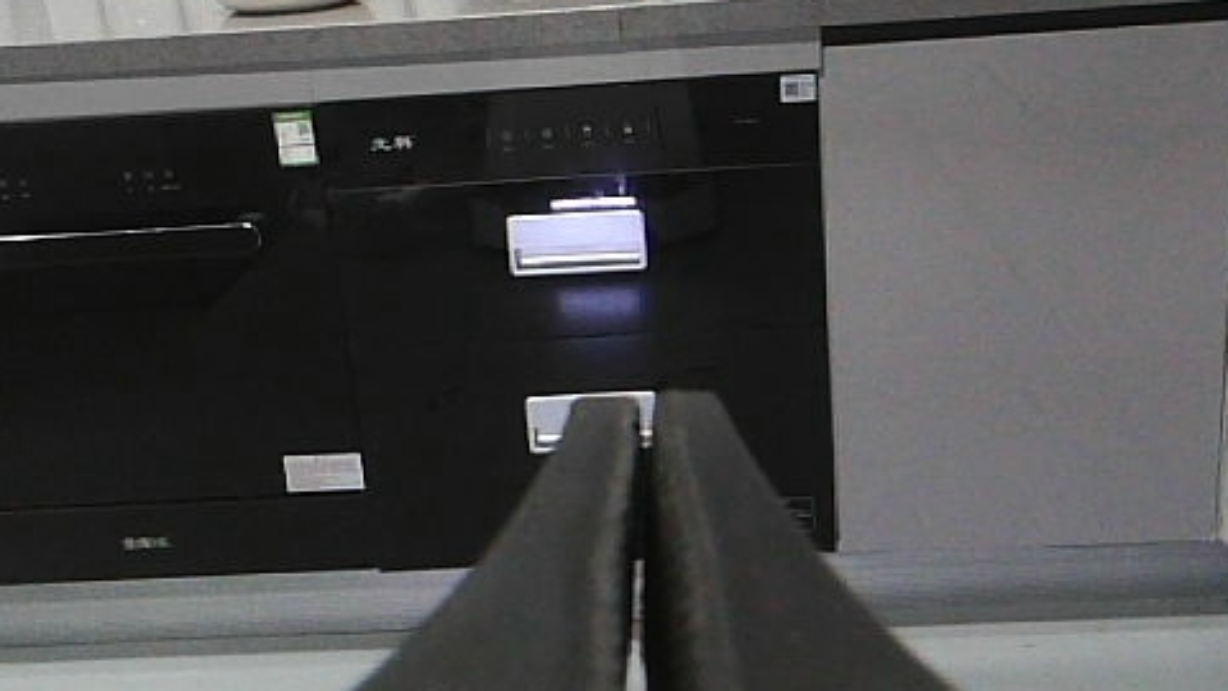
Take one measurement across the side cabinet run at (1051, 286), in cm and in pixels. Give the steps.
Physical size ≈ 45.6 cm
Opposite edges: (831, 295), (1227, 280)
Size in the image = √((1227 − 831)² + (295 − 280)²) = 396 px
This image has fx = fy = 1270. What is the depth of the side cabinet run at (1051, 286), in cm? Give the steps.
Distance = focal length × physical size ÷ size in the image = 1270 × 45.6 ÷ 396 = 146.2 cm
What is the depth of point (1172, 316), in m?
1.50
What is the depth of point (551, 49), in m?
1.44
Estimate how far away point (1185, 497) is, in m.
1.58
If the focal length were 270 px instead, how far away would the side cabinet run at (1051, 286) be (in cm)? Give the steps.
Distance = focal length × physical size ÷ size in the image = 270 × 45.6 ÷ 396 = 31.1 cm
